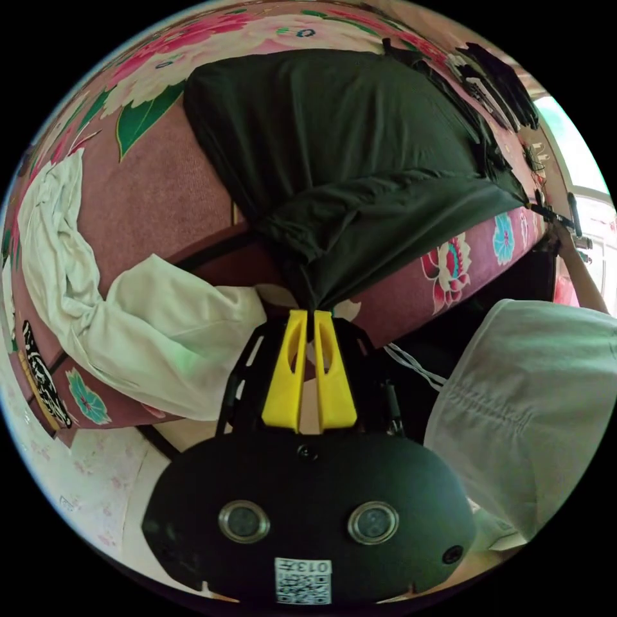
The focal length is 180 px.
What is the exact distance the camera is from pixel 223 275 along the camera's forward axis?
168 millimetres

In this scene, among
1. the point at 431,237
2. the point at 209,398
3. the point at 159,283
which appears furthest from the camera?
the point at 431,237

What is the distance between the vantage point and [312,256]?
0.519 feet

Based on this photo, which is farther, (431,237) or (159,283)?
(431,237)

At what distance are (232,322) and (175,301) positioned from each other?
0.191ft

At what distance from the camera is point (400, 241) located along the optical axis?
187 mm

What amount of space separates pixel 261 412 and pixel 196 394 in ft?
0.47

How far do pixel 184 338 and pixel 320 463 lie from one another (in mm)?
156

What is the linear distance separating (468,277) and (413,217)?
172 mm

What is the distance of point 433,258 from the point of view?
21.5 cm

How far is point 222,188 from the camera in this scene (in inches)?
5.71

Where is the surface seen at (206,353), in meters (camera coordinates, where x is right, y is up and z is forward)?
(-0.096, -0.036, 0.147)

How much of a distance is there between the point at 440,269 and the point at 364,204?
0.506ft

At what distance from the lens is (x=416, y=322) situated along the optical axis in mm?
242

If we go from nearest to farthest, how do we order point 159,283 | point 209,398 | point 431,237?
point 159,283, point 209,398, point 431,237

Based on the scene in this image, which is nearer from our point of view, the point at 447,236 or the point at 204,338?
the point at 204,338

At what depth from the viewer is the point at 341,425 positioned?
60mm

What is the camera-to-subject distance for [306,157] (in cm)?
15.1

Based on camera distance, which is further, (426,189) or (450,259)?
(450,259)

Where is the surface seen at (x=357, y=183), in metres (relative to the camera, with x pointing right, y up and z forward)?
(0.050, 0.144, 0.166)

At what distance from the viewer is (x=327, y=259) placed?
170 millimetres

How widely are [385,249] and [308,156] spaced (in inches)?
5.27

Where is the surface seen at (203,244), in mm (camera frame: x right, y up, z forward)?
(-109, 70, 156)
